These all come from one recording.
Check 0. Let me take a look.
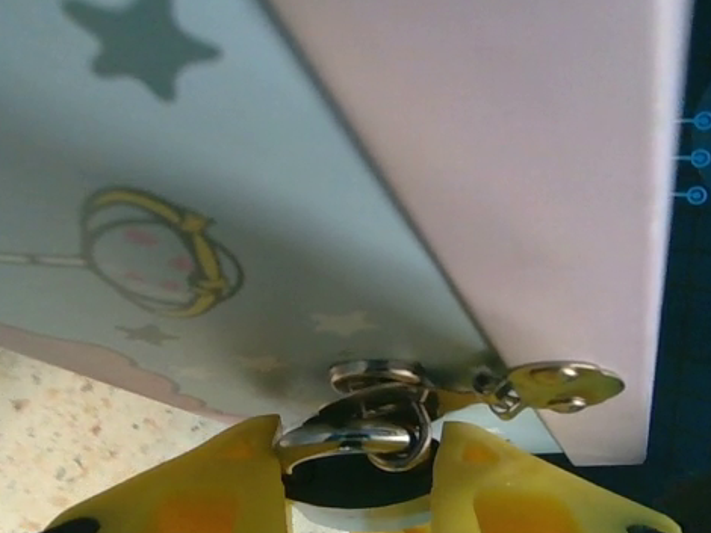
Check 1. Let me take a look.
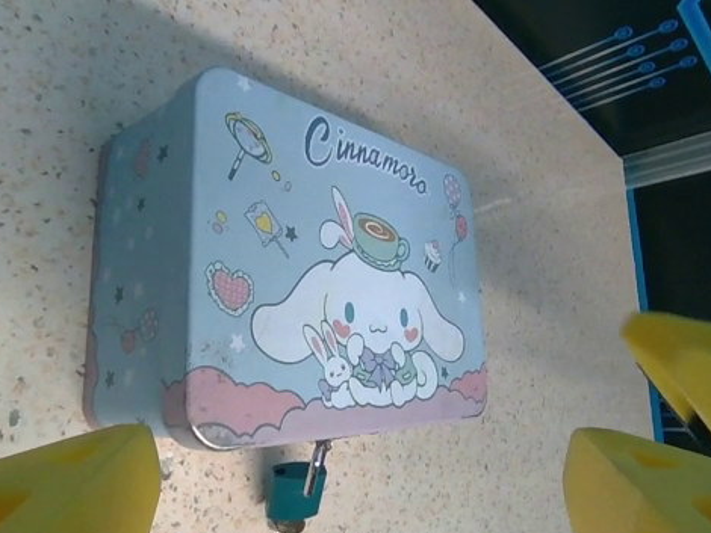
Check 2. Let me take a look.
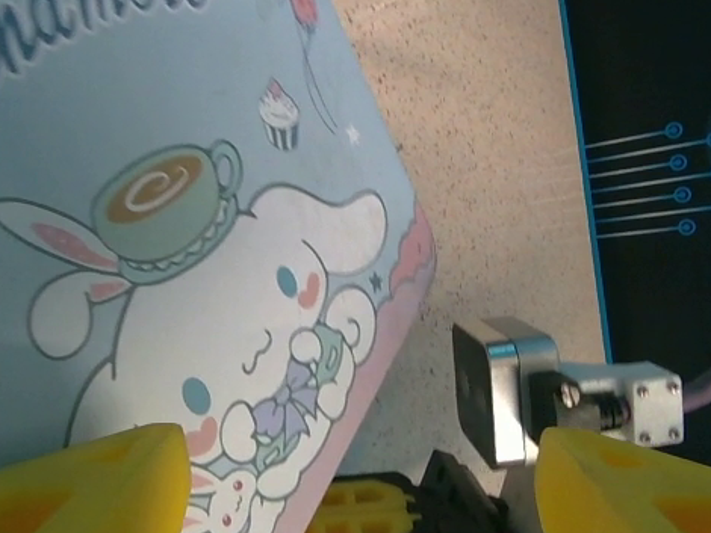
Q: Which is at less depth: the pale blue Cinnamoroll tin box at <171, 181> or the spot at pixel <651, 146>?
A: The pale blue Cinnamoroll tin box at <171, 181>
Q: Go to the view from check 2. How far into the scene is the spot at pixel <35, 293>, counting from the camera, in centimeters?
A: Around 8.9 cm
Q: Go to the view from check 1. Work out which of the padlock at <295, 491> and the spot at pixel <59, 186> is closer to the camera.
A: The spot at pixel <59, 186>
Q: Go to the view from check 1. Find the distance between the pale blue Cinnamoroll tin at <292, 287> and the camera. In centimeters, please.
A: Around 21.0 cm
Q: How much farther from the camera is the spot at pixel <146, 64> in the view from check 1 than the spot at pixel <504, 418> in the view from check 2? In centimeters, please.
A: 8.9 cm
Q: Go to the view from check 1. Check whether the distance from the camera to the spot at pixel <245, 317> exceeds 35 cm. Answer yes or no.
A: No
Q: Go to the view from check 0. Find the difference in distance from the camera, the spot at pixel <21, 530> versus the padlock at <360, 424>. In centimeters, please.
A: Around 3.7 cm
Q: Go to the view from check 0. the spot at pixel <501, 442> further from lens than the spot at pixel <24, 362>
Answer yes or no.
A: No
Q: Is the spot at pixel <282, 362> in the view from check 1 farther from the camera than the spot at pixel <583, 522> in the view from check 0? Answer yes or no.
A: Yes
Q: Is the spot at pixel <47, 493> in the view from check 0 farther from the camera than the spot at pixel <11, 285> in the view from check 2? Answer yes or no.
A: Yes
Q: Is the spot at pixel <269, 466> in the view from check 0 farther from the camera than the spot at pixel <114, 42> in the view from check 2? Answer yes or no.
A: No
